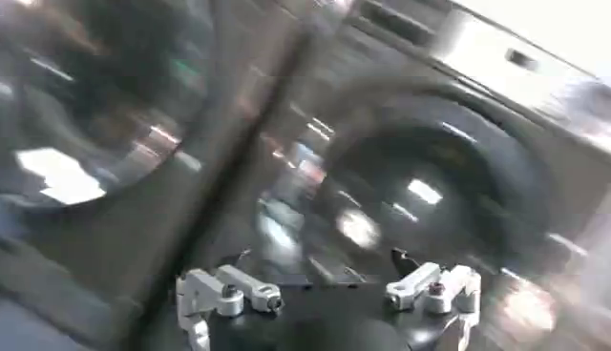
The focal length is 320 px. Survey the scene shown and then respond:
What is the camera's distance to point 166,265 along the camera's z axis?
67.0 cm

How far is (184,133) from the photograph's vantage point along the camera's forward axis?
2.241 ft
